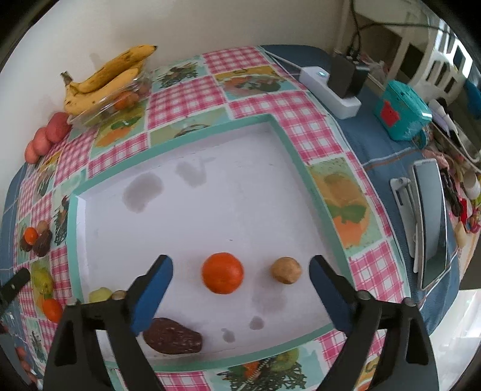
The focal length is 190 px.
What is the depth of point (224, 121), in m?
0.223
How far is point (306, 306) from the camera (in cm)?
14.9
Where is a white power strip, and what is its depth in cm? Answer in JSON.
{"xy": [314, 78], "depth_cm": 22.7}
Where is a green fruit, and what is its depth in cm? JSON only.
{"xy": [102, 294], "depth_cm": 13.3}
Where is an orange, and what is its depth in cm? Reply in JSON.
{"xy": [222, 272], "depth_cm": 13.8}
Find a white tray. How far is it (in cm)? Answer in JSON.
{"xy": [237, 190], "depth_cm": 19.2}
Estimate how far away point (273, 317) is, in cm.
14.8
